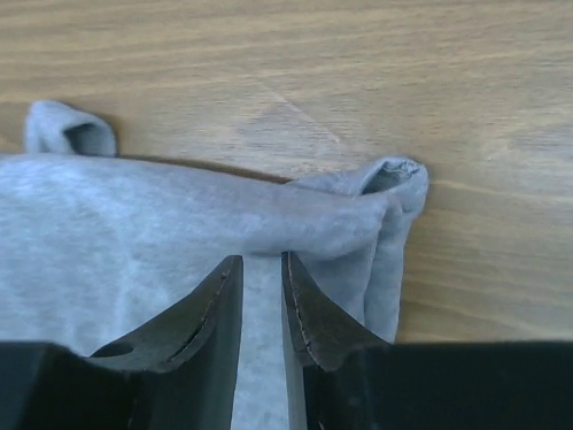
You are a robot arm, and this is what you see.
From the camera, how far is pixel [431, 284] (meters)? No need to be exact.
Its depth is about 0.18m.
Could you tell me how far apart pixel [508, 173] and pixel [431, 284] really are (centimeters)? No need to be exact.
They're about 5cm apart.
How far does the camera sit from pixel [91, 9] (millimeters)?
It's roughly 214mm from the lens.
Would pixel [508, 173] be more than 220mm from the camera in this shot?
no
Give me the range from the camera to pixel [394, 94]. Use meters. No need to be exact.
I'd say 0.18m.
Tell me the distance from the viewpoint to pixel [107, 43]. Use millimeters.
Approximately 213mm.
